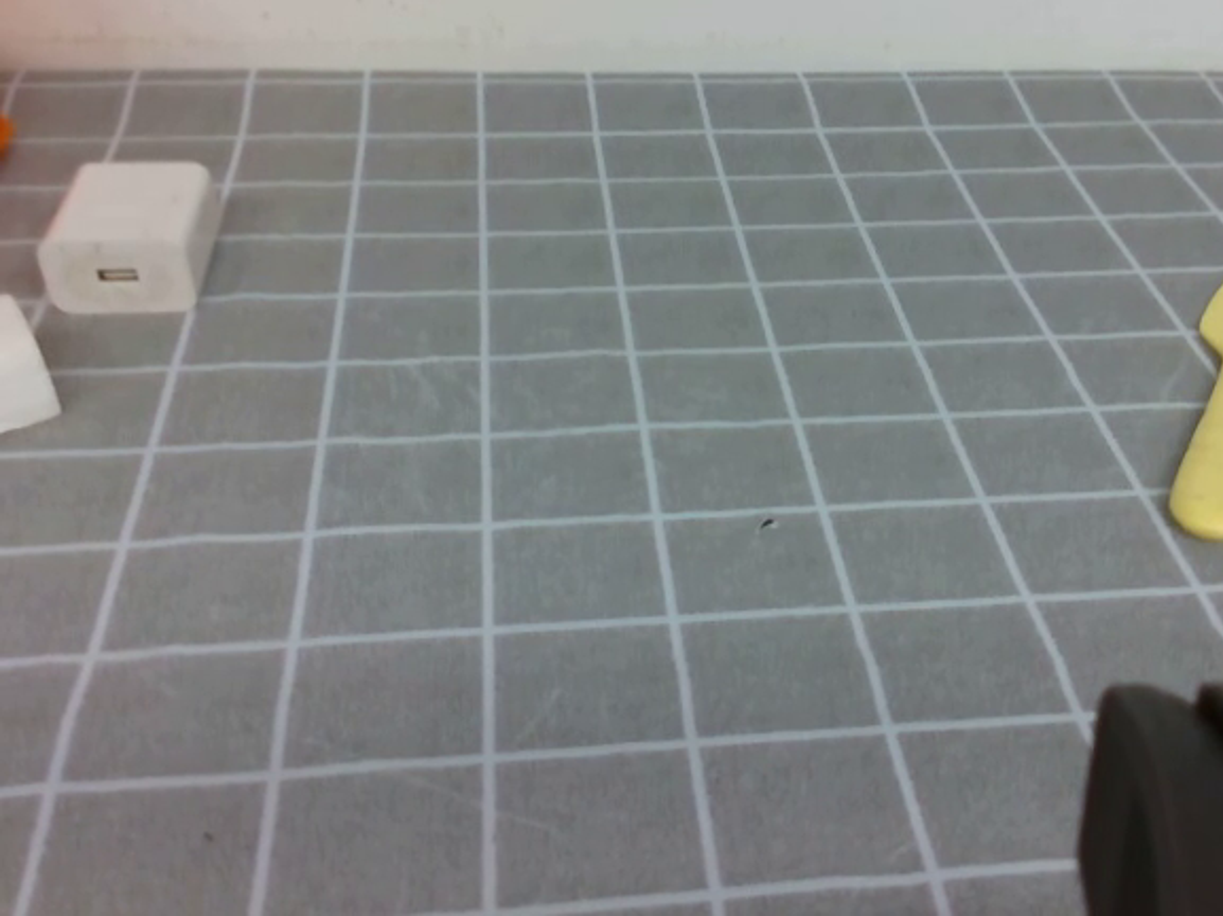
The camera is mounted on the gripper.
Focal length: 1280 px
Euclidean distance the white charger at (130, 238) to the yellow knife at (1213, 501): 35 cm
the yellow knife distance to camera: 40 cm
the white charger at (130, 238) camera depth: 42 cm
the white charger at (130, 238) est. width: 6 cm
